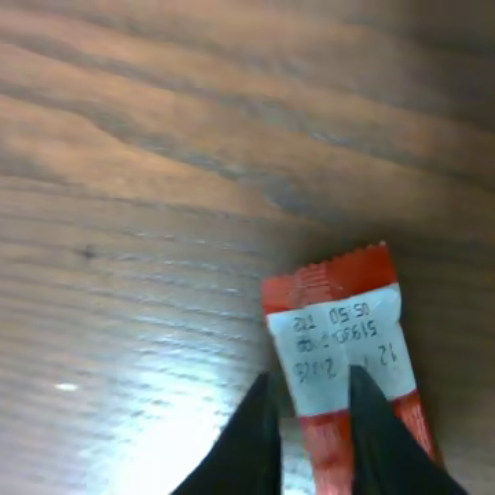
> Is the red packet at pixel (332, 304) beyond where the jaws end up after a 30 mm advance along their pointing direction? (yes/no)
No
